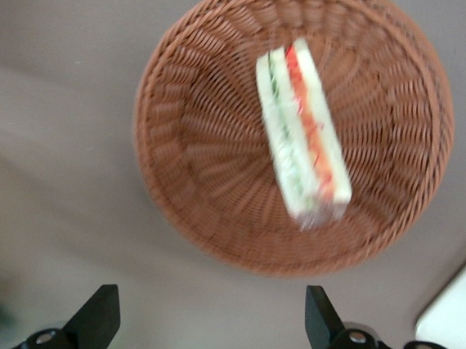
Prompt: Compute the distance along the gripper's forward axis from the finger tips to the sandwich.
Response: 0.098 metres

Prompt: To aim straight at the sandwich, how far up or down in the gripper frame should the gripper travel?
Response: 0.077 metres up

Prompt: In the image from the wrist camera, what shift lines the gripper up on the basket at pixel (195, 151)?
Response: 0.035 metres left and 0.060 metres up

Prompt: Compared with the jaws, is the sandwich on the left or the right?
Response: right

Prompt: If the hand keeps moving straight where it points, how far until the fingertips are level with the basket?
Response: 0.206 metres

